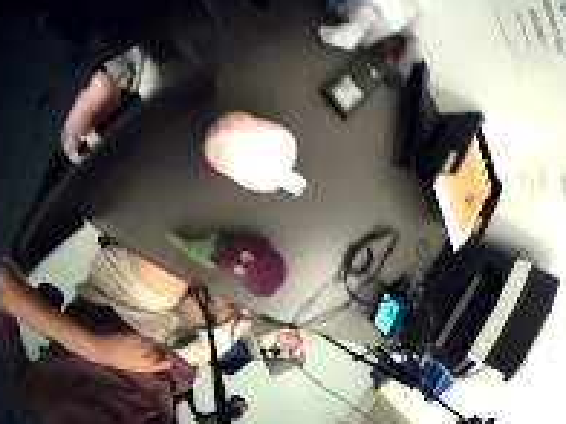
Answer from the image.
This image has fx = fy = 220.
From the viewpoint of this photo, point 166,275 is 493 millimetres away.
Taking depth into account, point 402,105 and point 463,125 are 180 millimetres apart.
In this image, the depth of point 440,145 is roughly 466 millimetres.
